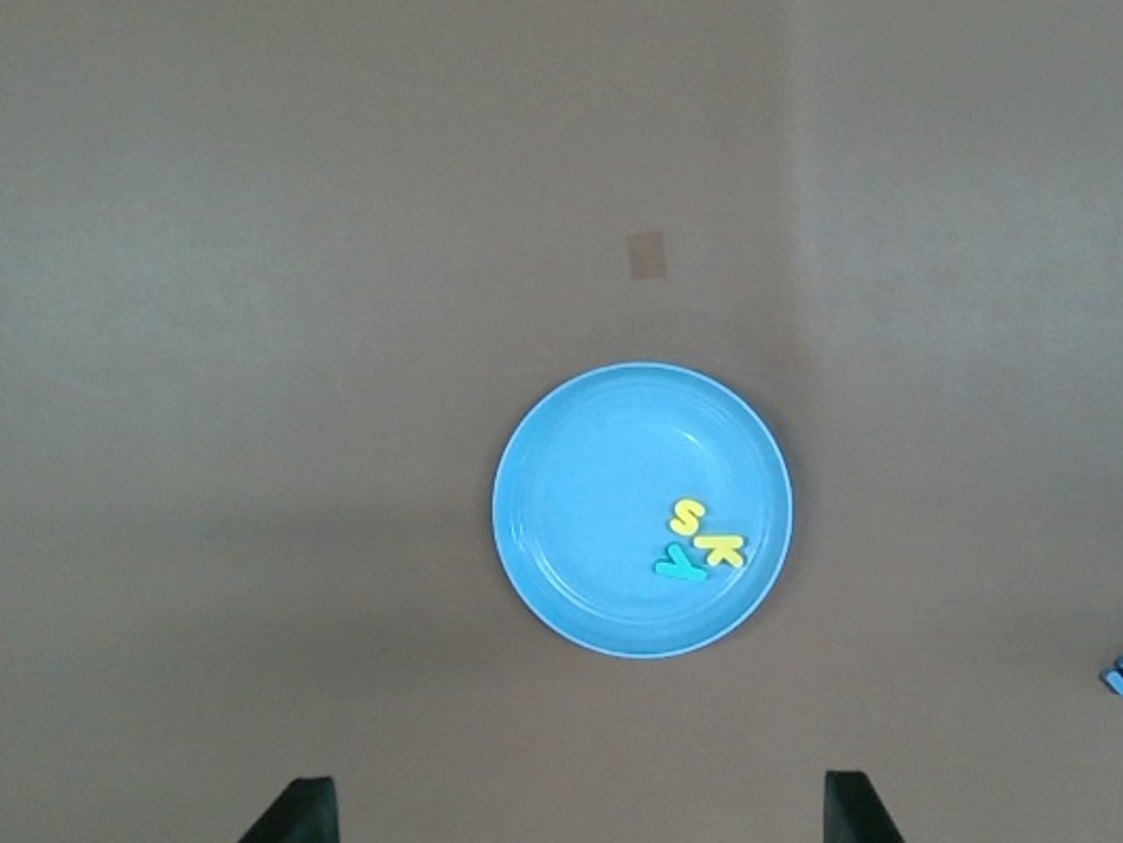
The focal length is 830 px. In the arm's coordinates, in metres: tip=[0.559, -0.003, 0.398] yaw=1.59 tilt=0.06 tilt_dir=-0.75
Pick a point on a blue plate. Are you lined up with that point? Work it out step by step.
Blue plate: pixel (627, 442)
Where the gripper would land: (648, 492)
Offset right in the image ≈ -0.013 m
Offset up in the image ≈ 0.034 m
Image right, in the arm's axes = (cos(yaw), sin(yaw)) = (cos(1.59), sin(1.59)) = (-0.019, 1.000)
Image up, in the arm's axes = (-sin(yaw), cos(yaw)) = (-1.000, -0.019)
Move = offset right × image right + offset up × image up = -0.013 × (-0.019, 1.000) + 0.034 × (-1.000, -0.019) = (-0.034, -0.014) m
Goal = tip + move = (0.559, -0.003) + (-0.034, -0.014) = (0.525, -0.017) m
Length of the move = √((-0.034)² + (-0.014)²) = 0.037 m
Lined up (within 0.02 m)? 0.037 ≥ 0.02, so no
